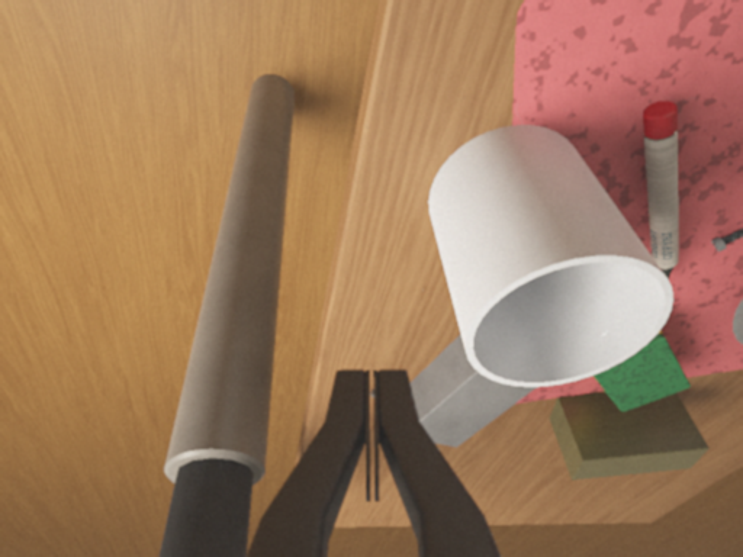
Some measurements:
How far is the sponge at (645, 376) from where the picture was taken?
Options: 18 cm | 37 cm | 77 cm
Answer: 37 cm
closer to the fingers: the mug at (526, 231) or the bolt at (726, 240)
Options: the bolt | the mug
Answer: the mug
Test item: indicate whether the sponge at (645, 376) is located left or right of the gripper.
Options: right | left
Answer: right
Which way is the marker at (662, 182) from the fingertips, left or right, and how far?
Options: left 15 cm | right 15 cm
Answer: right 15 cm
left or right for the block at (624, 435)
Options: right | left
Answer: right
